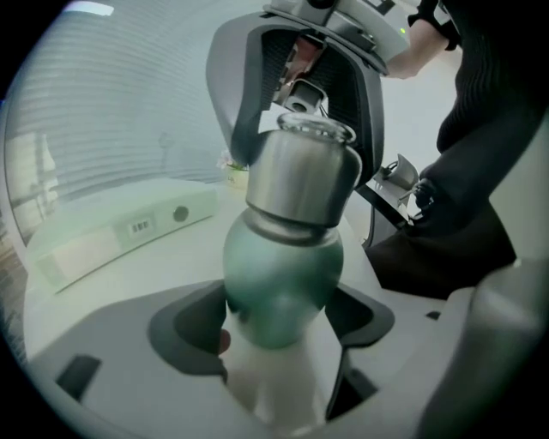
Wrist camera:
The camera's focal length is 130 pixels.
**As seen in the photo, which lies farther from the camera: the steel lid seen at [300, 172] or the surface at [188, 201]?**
the surface at [188, 201]

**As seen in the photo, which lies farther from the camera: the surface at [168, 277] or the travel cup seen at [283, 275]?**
the surface at [168, 277]

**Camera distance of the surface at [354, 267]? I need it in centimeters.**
roughly 18.2cm

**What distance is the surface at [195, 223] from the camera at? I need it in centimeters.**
roughly 22.7cm

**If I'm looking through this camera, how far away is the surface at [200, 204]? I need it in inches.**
roughly 8.9in

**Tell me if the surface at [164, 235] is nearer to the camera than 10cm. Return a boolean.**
false

